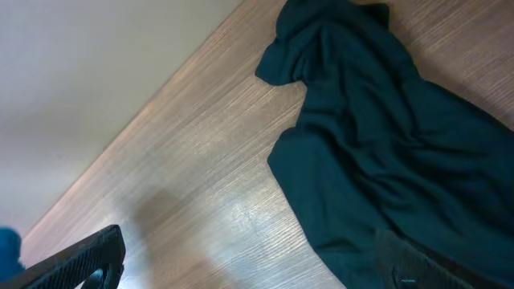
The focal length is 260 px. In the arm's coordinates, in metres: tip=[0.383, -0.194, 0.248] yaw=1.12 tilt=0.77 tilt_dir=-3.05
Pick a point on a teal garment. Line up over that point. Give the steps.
Teal garment: at (391, 160)
Where the gripper would land: (345, 212)
Error right in the image ≈ 0.051 m
Error up in the image ≈ 0.055 m
Image right, in the arm's axes = (cos(yaw), sin(yaw)) = (cos(1.12), sin(1.12)) = (0.436, 0.900)
Image up, in the arm's axes = (-sin(yaw), cos(yaw)) = (-0.900, 0.436)
Move = error right × image right + error up × image up = 0.051 × (0.436, 0.900) + 0.055 × (-0.900, 0.436) = (-0.027, 0.070) m
Goal = tip + move = (0.383, -0.194) + (-0.027, 0.070) = (0.356, -0.124) m
Length of the move = √((-0.027)² + 0.070²) = 0.075 m
Lined up to begin with (within 0.02 m)? 0.075 ≥ 0.02, so no
